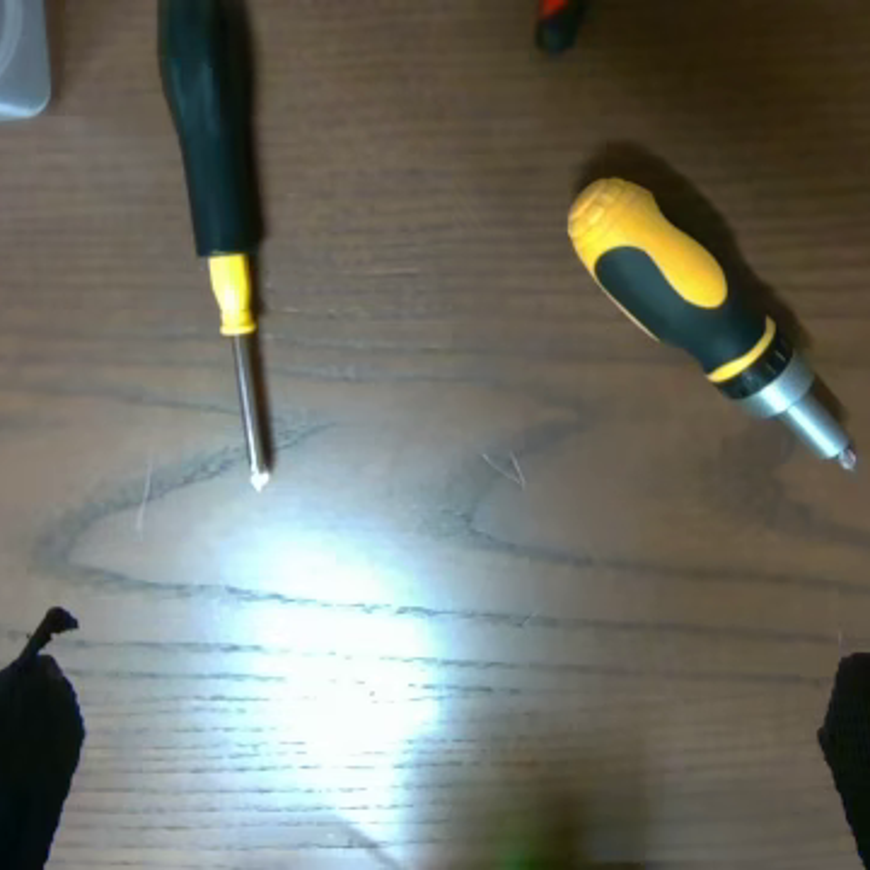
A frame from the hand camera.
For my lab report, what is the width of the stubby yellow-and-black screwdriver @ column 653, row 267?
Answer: approximately 22 mm
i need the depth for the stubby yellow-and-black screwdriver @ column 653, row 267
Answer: approximately 212 mm
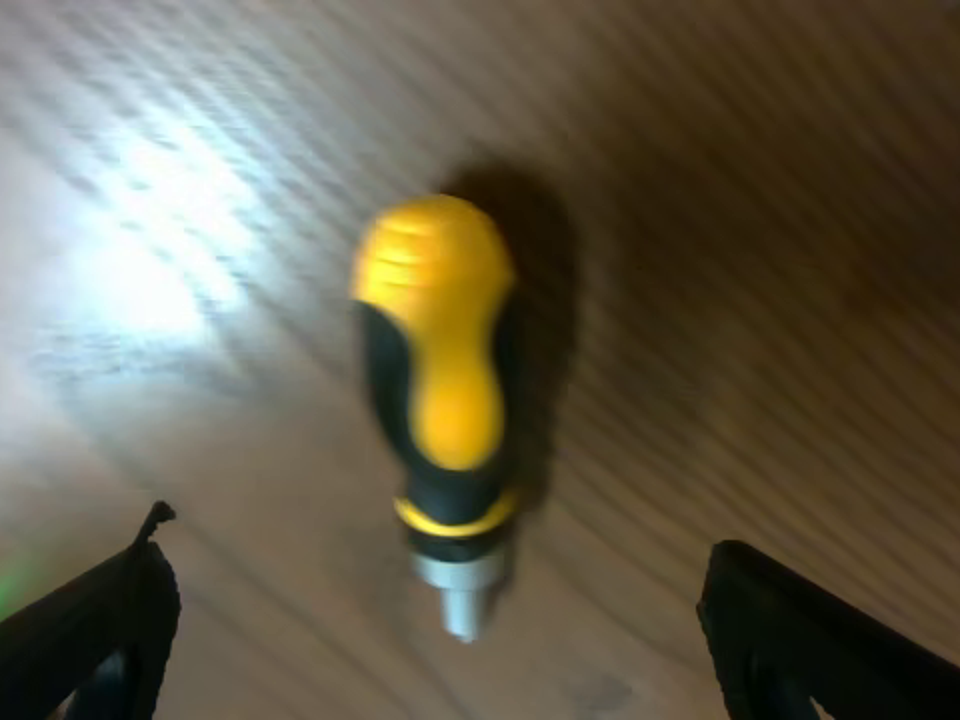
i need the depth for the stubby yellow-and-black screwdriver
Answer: approximately 107 mm
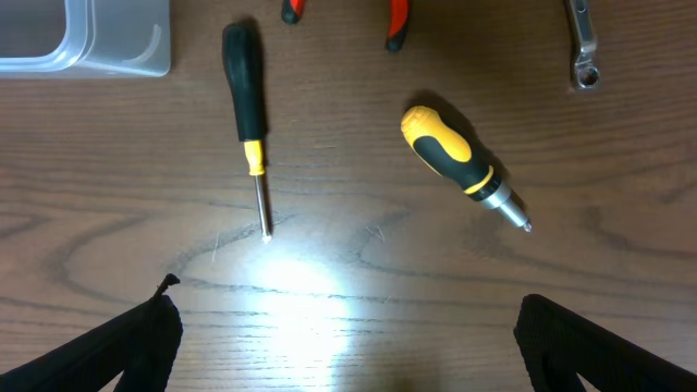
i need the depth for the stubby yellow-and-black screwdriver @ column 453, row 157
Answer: approximately 219 mm
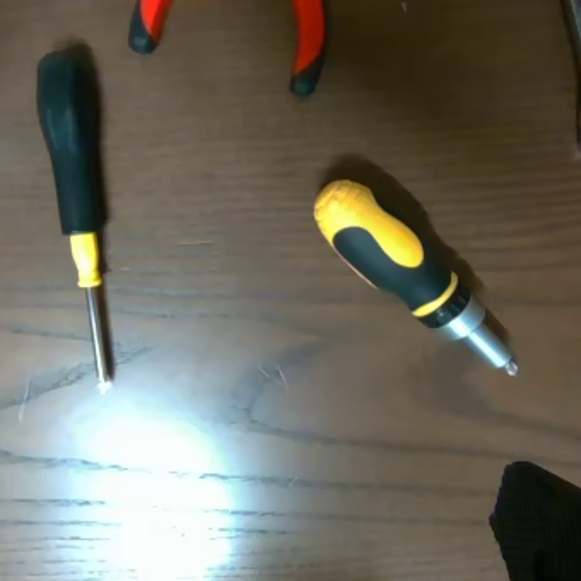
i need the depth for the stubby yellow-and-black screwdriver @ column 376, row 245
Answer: approximately 220 mm
